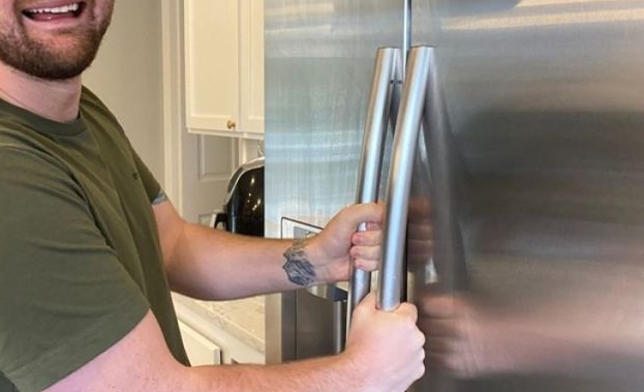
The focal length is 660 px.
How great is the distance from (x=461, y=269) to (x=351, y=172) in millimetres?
286

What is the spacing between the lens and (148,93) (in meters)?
3.71

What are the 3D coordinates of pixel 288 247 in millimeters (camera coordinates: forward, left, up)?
(1147, 59, -89)

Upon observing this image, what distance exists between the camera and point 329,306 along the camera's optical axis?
119 cm

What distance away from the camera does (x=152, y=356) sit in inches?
29.3

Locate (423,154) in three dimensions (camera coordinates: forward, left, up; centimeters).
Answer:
(81, -12, 5)

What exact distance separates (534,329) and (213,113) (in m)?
1.85

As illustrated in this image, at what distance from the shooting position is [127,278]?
764 millimetres

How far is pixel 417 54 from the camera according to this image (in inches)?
31.2

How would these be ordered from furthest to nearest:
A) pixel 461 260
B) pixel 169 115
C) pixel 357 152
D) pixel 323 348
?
1. pixel 169 115
2. pixel 323 348
3. pixel 357 152
4. pixel 461 260

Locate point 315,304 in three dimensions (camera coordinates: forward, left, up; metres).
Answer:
(1.22, 0.01, -0.20)

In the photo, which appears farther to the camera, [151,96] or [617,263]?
[151,96]

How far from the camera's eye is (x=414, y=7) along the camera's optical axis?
2.71 feet

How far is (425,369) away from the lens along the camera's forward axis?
839 millimetres

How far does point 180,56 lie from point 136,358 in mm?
3009

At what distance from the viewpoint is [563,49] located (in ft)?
2.15

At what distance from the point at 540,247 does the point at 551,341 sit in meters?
0.10

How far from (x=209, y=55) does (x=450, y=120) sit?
172cm

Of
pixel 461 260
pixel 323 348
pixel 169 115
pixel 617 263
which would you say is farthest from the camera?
pixel 169 115

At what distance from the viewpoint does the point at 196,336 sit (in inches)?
84.7

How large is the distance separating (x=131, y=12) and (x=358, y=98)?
299 centimetres

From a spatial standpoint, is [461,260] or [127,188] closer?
[461,260]
